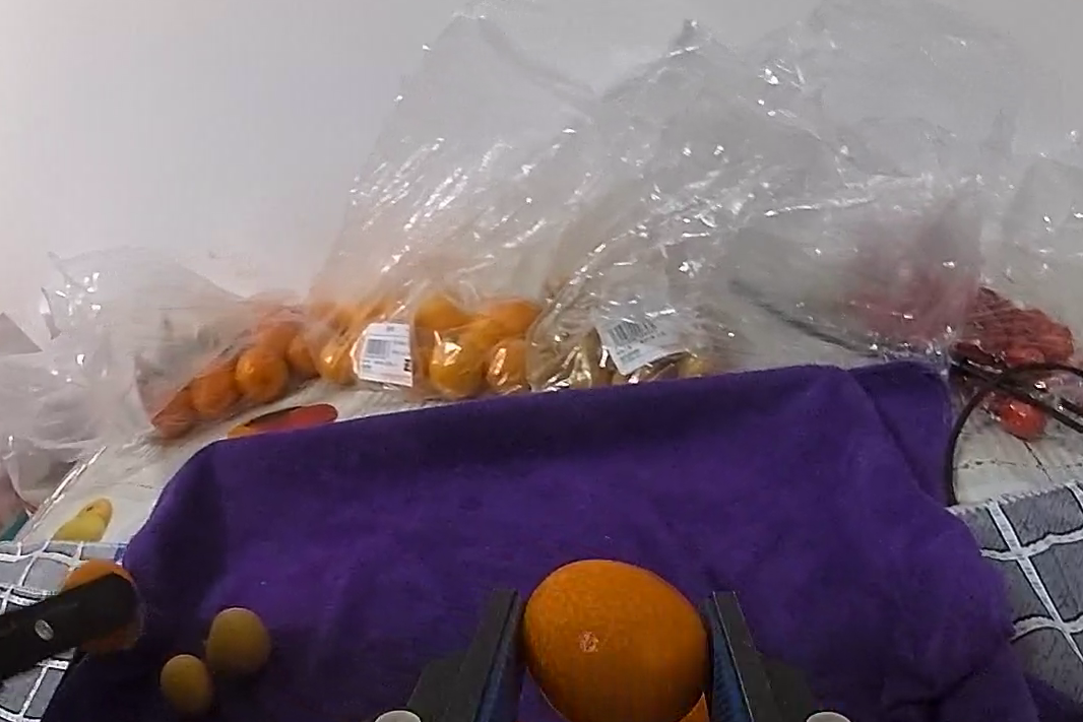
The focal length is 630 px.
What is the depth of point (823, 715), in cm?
8.0
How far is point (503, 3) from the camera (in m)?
0.323
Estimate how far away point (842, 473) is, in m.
0.228
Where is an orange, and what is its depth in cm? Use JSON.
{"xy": [615, 645], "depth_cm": 9.7}
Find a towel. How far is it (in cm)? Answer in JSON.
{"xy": [790, 488], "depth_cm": 24.6}
